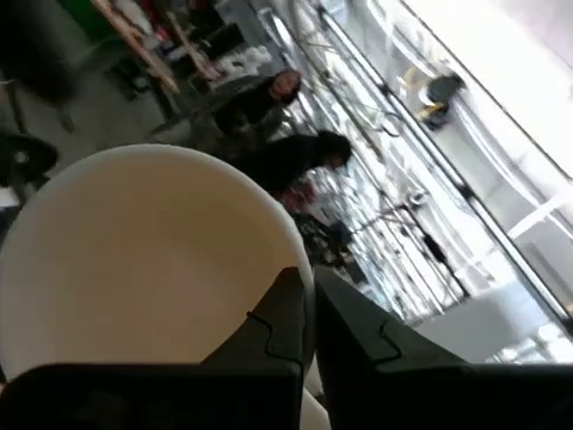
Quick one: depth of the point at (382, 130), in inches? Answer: around 181.1in
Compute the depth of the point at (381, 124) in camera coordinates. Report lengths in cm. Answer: around 457.1cm
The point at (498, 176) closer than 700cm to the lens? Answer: yes
